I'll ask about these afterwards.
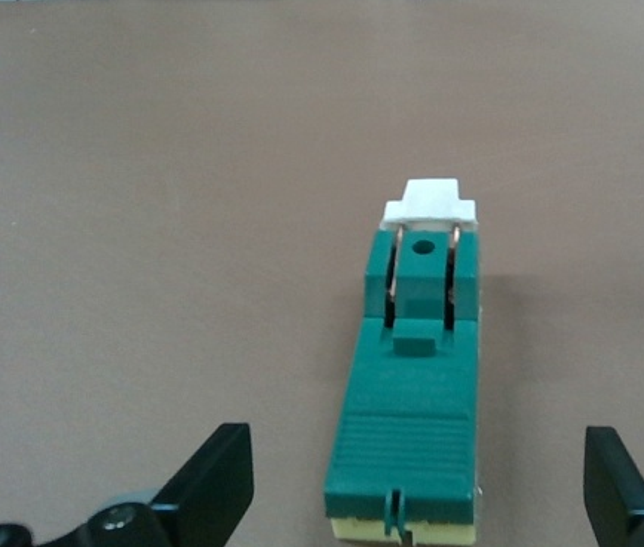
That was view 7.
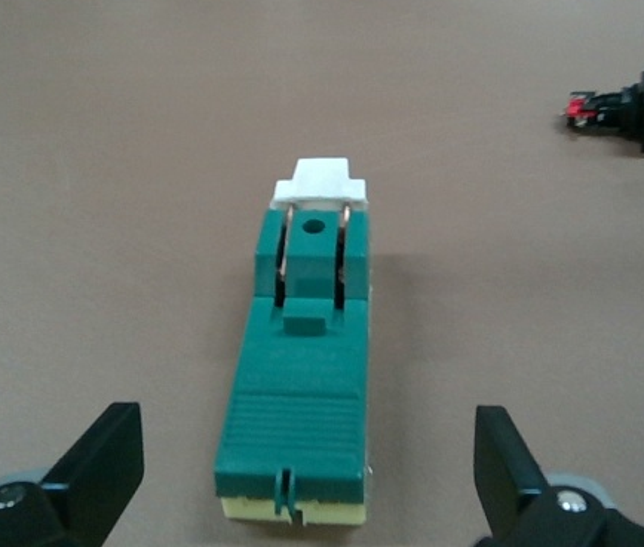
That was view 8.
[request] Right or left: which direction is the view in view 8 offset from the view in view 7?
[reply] right
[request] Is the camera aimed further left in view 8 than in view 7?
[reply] no
